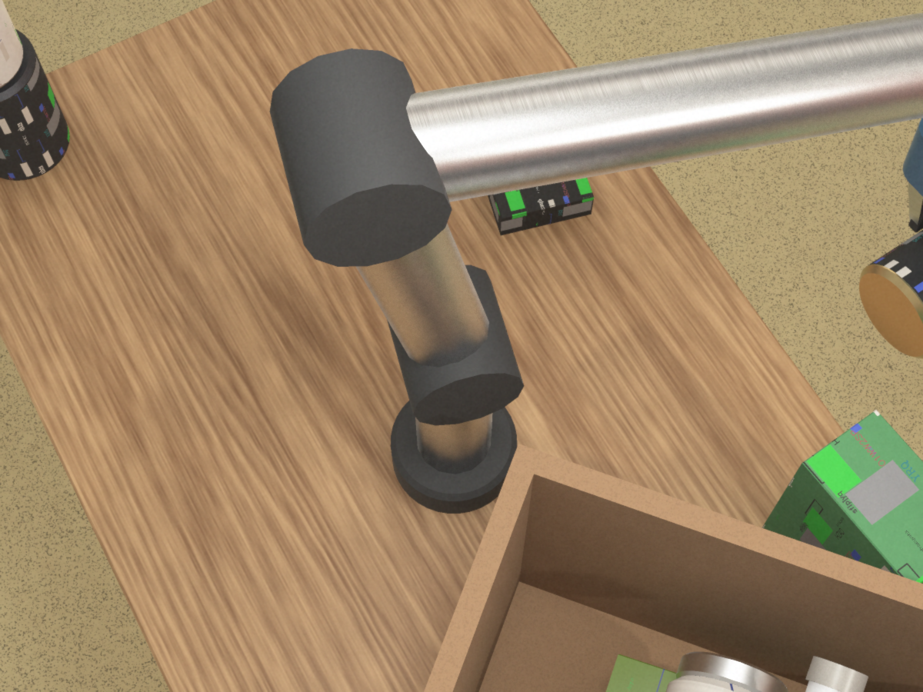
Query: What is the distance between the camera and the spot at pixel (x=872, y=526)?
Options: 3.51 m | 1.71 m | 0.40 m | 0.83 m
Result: 0.83 m
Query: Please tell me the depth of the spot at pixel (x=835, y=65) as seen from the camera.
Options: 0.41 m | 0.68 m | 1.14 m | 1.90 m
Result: 0.68 m
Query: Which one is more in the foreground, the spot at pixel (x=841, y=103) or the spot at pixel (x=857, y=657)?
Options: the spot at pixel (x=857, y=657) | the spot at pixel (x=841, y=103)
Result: the spot at pixel (x=841, y=103)
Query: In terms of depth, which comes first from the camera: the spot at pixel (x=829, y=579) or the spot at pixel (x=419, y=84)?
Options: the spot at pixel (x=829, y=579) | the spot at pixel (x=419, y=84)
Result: the spot at pixel (x=829, y=579)
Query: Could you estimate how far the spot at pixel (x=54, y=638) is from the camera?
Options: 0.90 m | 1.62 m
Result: 1.62 m
